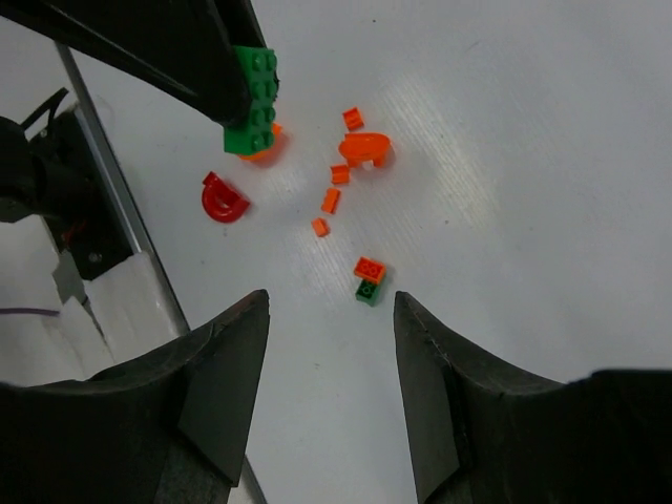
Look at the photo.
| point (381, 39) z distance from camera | 39.7 centimetres |
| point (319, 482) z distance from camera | 38.1 centimetres |
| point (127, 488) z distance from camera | 6.1 centimetres |
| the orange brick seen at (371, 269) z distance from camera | 36.4 centimetres |
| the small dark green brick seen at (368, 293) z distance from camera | 36.6 centimetres |
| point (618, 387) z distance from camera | 3.3 centimetres |
